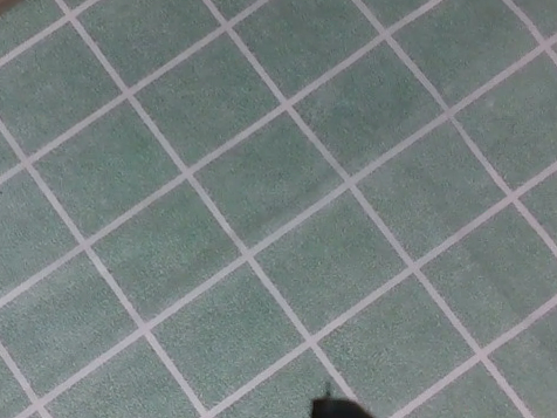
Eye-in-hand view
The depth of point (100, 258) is 15 in.
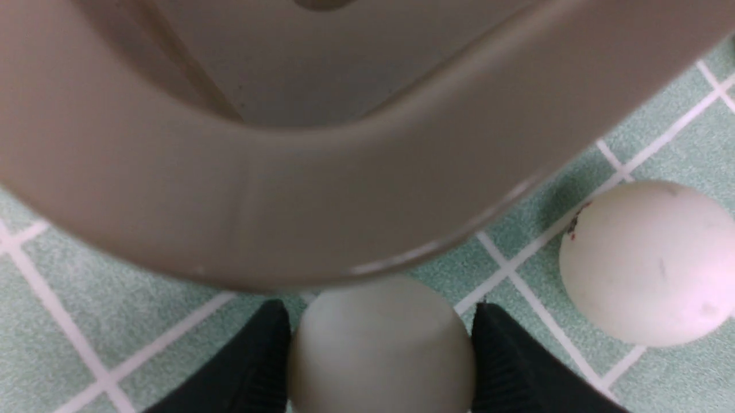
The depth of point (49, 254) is 5 in.
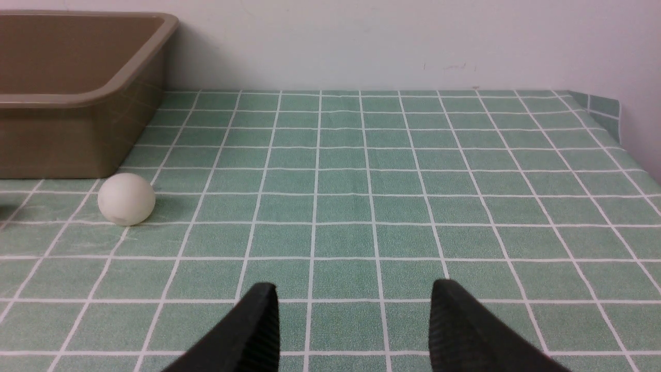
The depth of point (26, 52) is 20 in.
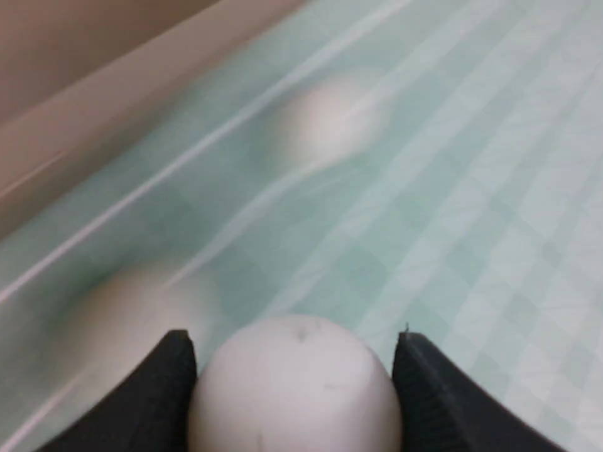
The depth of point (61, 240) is 7 in.
